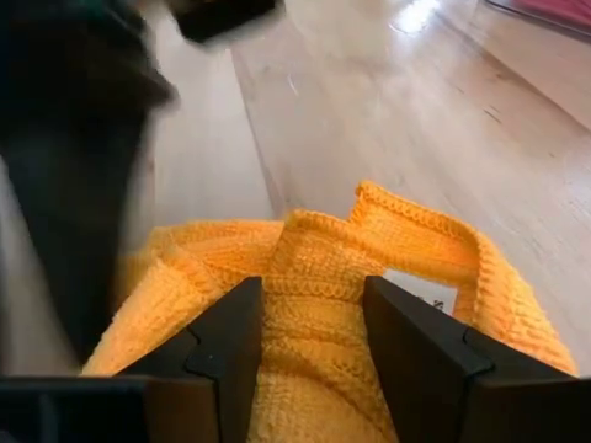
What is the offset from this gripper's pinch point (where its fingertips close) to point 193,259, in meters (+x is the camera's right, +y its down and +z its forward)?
(-0.036, -0.008, 0.006)

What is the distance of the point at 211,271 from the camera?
0.372ft

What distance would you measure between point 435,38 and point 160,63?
123 millimetres

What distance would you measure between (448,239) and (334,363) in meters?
0.046

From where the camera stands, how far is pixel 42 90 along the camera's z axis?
94mm

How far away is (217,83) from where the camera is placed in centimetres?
16.5

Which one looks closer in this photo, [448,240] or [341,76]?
[448,240]

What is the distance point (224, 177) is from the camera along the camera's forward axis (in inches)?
5.16

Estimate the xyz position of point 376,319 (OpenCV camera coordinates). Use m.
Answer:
(0.019, 0.024, 0.097)

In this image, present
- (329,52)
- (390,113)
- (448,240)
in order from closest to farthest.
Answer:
(448,240) → (390,113) → (329,52)

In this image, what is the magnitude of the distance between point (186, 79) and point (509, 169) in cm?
12.8

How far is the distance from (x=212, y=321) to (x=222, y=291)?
3.5 centimetres

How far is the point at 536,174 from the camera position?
12.5 cm

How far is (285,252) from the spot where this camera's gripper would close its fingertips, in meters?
0.014

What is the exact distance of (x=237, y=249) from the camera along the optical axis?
0.384 feet

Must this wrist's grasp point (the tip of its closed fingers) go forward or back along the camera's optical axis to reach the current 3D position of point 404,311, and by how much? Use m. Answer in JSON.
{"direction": "back", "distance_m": 0.026}

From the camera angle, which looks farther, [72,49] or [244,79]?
[244,79]

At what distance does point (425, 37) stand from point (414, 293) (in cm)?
12.7

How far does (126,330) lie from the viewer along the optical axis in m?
0.099

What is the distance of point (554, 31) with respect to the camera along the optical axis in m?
0.175

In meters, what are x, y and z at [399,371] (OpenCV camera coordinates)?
(0.022, 0.031, 0.084)

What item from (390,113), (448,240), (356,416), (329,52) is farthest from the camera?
(329,52)

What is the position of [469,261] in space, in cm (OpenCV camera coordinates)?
(4.6, 1.1, 10.6)

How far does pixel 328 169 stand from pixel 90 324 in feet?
0.274

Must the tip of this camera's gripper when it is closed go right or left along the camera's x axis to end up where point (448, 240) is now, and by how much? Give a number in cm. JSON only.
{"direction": "right", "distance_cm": 3.5}

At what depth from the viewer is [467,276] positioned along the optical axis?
104mm
